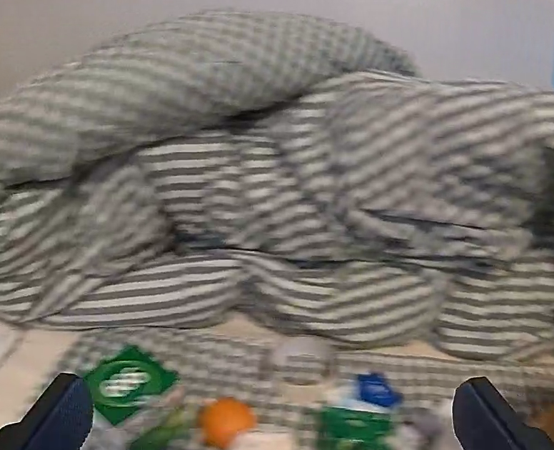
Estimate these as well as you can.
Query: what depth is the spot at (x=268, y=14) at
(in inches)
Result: about 20.0 inches
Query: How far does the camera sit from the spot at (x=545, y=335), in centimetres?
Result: about 48.3 centimetres
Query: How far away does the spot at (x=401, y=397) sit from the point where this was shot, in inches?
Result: about 17.4 inches
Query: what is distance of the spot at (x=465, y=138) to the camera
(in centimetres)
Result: about 41.6 centimetres
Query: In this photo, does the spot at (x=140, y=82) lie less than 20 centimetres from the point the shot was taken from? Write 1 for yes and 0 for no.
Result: 0
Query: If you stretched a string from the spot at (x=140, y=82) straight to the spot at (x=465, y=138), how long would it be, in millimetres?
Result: about 333 millimetres
